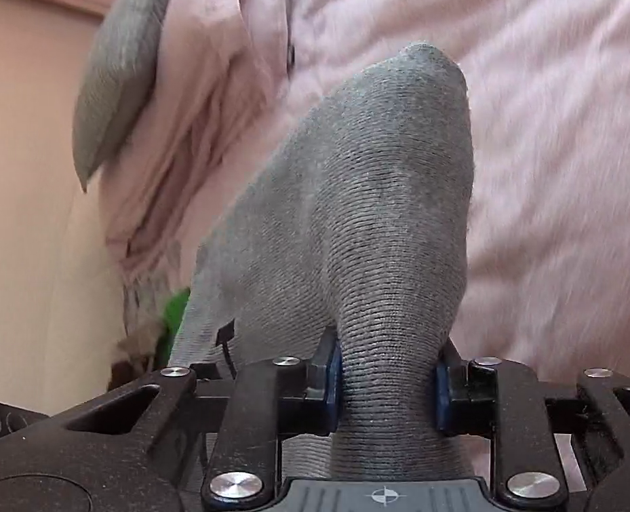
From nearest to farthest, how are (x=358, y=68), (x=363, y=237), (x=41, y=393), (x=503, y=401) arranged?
(x=503, y=401)
(x=363, y=237)
(x=358, y=68)
(x=41, y=393)

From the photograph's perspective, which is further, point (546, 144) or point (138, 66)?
point (138, 66)

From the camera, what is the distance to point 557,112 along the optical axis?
25.1 cm

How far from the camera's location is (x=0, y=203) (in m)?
1.34

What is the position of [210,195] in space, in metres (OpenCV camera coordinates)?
(-0.176, -0.098, 0.816)

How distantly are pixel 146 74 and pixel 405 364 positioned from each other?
81.5 cm

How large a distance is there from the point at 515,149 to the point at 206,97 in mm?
571

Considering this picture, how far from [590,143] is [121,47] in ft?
2.53

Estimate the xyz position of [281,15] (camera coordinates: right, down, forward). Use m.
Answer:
(-0.062, -0.381, 0.731)

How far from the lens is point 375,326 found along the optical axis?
108 mm

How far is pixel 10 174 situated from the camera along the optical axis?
4.609 feet

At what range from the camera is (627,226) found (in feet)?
0.66

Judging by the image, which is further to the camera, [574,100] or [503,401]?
[574,100]

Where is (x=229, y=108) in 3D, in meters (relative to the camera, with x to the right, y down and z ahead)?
(-0.134, -0.222, 0.730)

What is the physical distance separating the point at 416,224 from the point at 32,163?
1.69m

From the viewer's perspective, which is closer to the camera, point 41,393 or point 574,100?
point 574,100

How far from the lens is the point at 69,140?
5.168ft

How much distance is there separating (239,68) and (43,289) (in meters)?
0.97

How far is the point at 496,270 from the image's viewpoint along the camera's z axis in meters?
0.27

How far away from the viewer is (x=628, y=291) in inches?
7.76

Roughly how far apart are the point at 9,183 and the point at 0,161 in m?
0.10

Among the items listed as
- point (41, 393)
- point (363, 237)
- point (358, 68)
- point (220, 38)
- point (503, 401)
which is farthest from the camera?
point (41, 393)

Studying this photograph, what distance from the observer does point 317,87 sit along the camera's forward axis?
565 millimetres
